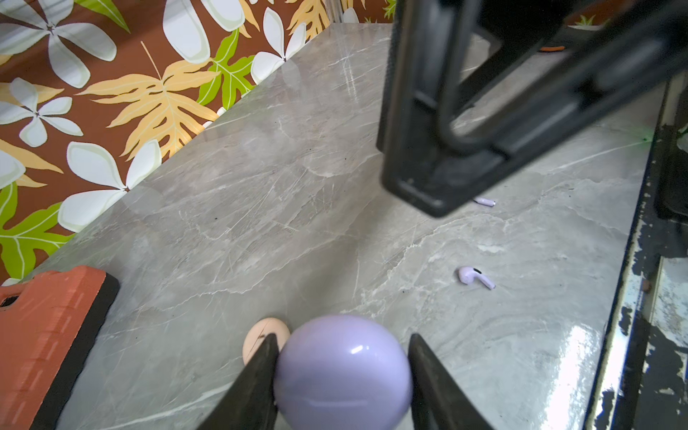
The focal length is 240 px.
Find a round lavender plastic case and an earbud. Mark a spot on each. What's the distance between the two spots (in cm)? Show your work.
Round lavender plastic case: pixel (342, 373), depth ≈ 7.4 cm
Earbud: pixel (467, 273), depth ≈ 23.6 cm
Difference in the image plane ≈ 12.2 cm
Depth difference = 23.6 − 7.4 = 16.2 cm
Total distance = √(difference in the image plane² + depth difference²) = √(12.2² + 16.2²) = 20.3 cm
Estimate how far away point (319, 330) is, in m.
0.081
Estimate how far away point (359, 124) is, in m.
0.425
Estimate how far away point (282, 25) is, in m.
0.653
